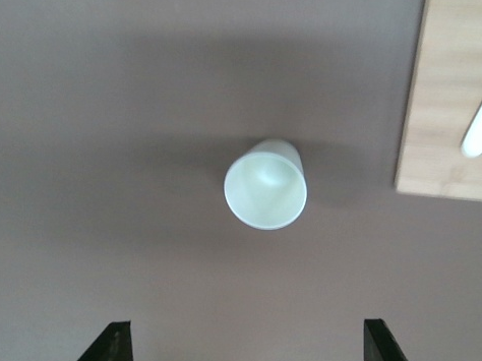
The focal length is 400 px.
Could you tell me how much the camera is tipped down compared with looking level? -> 65 degrees
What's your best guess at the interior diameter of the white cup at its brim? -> 7.0 centimeters
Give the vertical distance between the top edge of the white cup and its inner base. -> 6.8 centimeters
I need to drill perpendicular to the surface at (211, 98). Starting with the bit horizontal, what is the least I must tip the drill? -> 90 degrees
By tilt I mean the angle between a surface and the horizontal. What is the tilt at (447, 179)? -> 0 degrees
